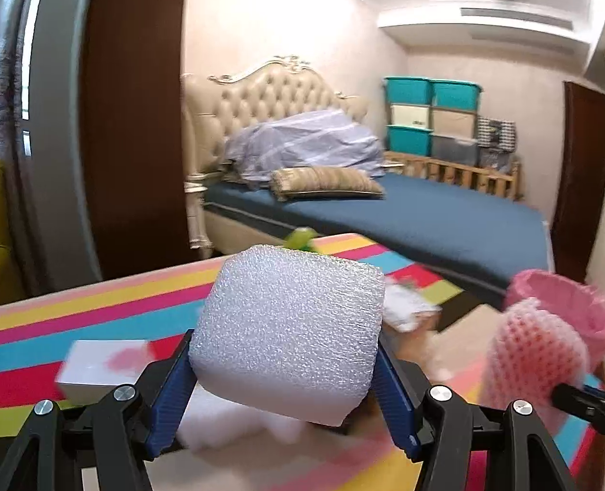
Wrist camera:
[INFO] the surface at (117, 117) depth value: 550 mm
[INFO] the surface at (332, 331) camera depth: 102 mm
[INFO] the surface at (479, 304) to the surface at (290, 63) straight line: 2470 mm
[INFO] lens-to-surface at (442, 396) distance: 68 mm
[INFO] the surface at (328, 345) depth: 98 mm
